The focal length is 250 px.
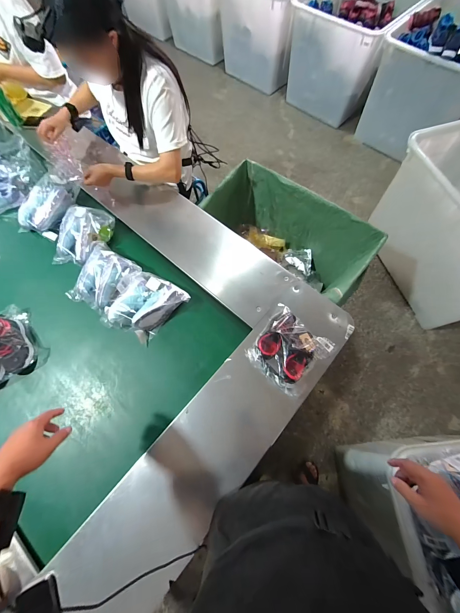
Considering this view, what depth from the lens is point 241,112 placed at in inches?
87.97

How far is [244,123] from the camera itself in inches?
85.48

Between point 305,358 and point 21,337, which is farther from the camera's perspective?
point 21,337

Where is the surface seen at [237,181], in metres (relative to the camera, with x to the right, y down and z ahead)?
(0.038, -0.614, 1.226)

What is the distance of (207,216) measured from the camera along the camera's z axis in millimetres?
913

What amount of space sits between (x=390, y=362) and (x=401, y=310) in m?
0.365

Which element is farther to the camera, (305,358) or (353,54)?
(353,54)

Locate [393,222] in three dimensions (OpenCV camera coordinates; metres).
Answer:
(0.981, -0.505, 1.495)

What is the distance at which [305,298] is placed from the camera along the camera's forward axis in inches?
32.71

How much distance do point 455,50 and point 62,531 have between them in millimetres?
2692

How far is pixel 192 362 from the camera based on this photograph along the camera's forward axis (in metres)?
0.801

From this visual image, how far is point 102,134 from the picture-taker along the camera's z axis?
5.033 ft

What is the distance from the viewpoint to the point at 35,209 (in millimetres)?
922

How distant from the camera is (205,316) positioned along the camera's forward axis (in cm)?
83.6

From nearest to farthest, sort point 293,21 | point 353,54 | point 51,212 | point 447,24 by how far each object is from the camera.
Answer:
point 51,212, point 447,24, point 353,54, point 293,21

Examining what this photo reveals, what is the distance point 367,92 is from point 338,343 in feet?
6.911

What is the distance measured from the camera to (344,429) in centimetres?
133.8

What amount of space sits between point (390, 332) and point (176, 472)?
146.0cm

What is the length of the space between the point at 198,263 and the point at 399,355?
132.6 centimetres

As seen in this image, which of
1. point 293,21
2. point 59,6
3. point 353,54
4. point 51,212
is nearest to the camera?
point 59,6

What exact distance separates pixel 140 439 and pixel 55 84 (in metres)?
1.632

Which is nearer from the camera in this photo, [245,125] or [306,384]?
[306,384]

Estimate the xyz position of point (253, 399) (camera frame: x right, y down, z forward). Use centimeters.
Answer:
(6.8, 27.1, 72.8)
